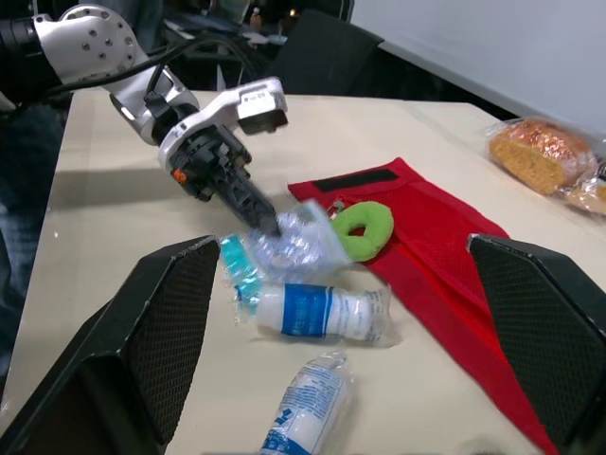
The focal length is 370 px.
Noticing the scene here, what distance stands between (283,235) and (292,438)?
6.14 inches

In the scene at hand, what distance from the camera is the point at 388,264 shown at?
1.135 ft

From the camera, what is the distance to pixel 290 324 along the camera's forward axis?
0.262 metres

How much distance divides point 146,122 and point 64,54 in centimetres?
7.3

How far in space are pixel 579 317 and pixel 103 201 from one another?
0.387 meters

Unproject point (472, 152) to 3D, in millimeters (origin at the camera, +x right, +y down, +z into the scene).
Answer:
(294, -133, 646)

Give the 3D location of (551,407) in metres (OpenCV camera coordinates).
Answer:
(0.047, 0.034, 0.069)

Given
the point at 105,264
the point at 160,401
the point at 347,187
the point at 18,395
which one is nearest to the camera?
the point at 160,401

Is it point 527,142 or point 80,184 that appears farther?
point 527,142

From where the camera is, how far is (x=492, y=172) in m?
0.591

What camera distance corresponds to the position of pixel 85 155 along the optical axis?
422mm

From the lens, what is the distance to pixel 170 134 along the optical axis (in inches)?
11.49

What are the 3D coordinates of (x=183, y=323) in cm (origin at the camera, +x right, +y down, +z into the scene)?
(-2.5, 1.9, 7.6)

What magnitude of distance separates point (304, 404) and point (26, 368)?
173 millimetres

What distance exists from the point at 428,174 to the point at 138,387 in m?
0.536

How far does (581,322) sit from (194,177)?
28.3cm

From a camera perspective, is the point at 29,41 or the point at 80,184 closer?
the point at 29,41

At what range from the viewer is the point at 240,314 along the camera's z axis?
0.281 meters

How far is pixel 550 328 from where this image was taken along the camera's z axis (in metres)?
0.068

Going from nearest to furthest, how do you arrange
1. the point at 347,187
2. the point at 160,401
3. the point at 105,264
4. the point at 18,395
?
the point at 160,401, the point at 18,395, the point at 105,264, the point at 347,187

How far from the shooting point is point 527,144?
553mm

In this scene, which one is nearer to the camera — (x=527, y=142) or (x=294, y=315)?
(x=294, y=315)

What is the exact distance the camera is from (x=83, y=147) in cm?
43.6
